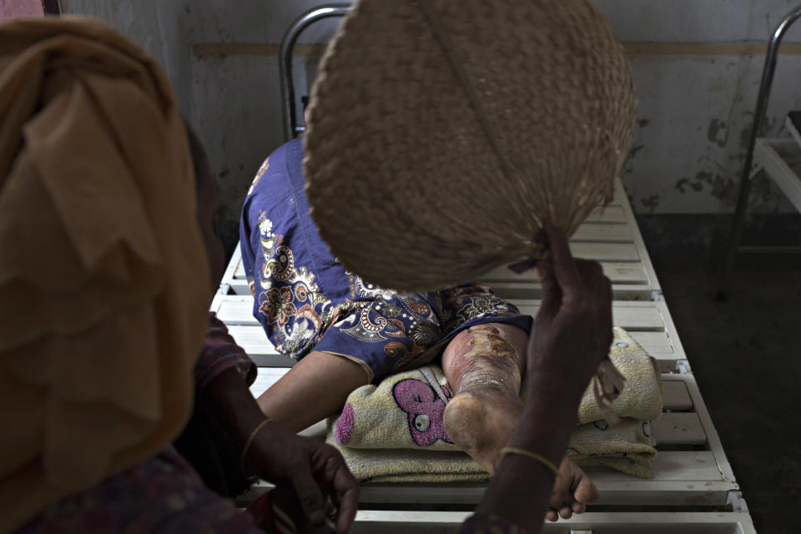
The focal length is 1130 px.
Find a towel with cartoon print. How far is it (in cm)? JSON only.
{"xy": [430, 454], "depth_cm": 160.6}
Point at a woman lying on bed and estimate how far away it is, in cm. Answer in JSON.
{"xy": [380, 332], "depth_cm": 170.1}
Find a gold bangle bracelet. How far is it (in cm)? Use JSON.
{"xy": [532, 457], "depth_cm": 111.1}
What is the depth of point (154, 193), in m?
0.95
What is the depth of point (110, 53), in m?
0.96
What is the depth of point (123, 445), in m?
0.94
